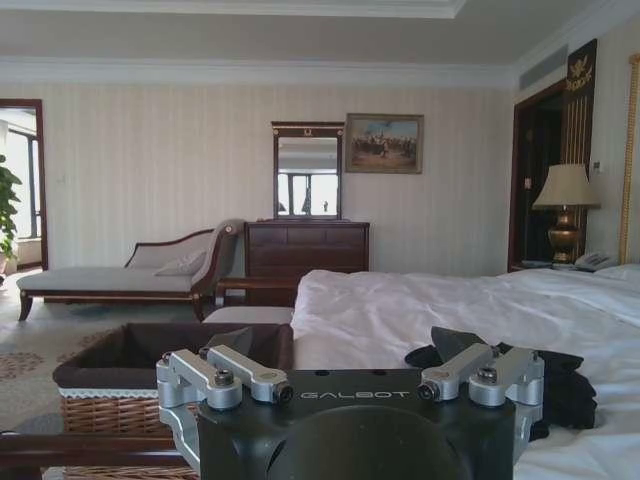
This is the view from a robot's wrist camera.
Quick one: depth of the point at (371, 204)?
Around 4.03 meters.

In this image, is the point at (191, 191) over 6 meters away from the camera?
Nope.

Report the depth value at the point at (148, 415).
Around 0.69 meters.

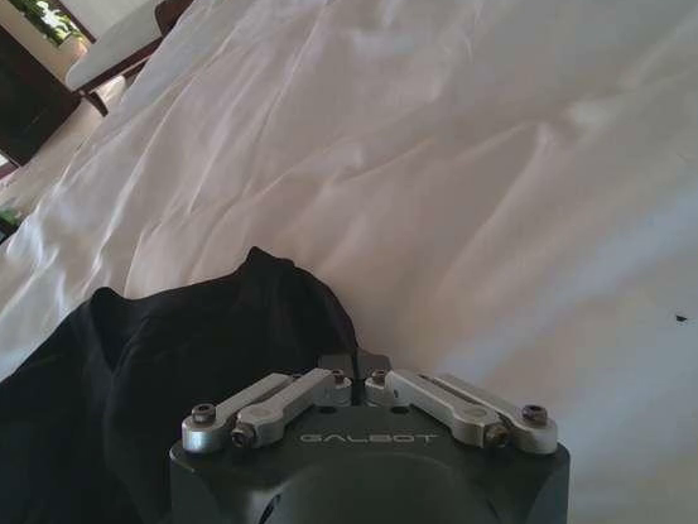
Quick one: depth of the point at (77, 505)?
Around 0.24 meters.

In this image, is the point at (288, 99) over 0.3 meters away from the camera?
Yep.

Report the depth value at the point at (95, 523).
Around 0.24 meters.

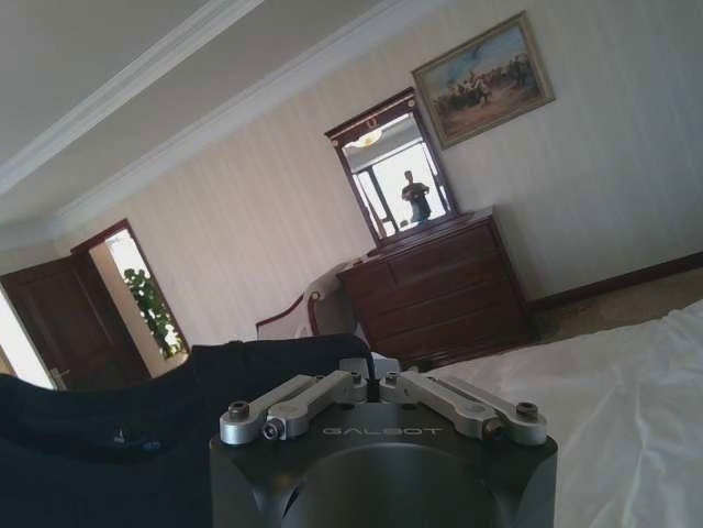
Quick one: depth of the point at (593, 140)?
Around 2.75 meters.

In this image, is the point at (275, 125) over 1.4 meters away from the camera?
Yep.

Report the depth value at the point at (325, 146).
Around 3.34 meters.

